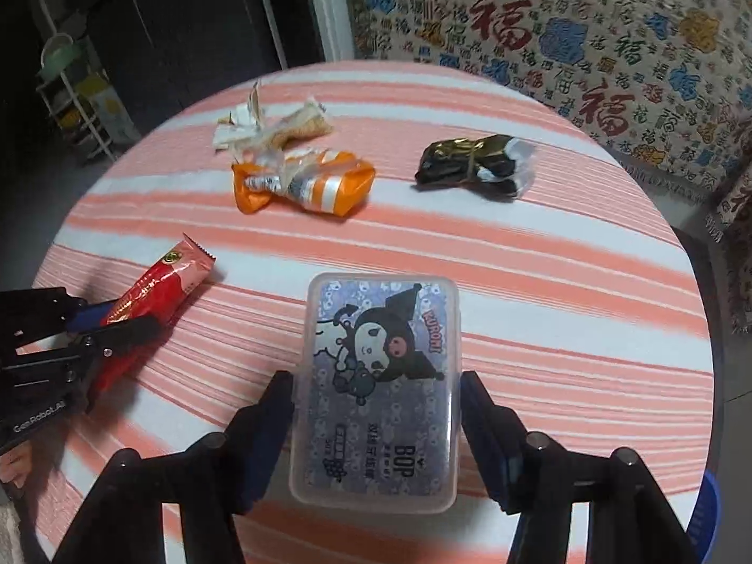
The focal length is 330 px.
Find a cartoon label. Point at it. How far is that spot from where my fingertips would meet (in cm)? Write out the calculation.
Where the fingertips would meet: pixel (377, 377), depth ≈ 12.9 cm
Cartoon label: pixel (380, 389), depth ≈ 10.2 cm
Ahead = object depth - fingertip depth = 10.2 - 12.9 = -2.7 cm
Right of the fingertips ≈ 0.1 cm
Down from the fingertips ≈ -0.4 cm
Straight-line distance = sqrt(ahead^2 + right^2 + down^2) = sqrt((-2.7)^2 + 0.1^2 + (-0.4)^2) = 2.7 cm
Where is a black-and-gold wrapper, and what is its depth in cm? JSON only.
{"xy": [471, 166], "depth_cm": 19.7}
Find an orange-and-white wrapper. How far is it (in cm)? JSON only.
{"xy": [306, 182], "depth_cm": 18.7}
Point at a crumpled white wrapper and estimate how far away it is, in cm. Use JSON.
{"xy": [268, 129], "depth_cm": 22.7}
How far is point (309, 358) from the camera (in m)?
0.108
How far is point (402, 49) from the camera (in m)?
0.533
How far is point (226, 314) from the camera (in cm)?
18.0
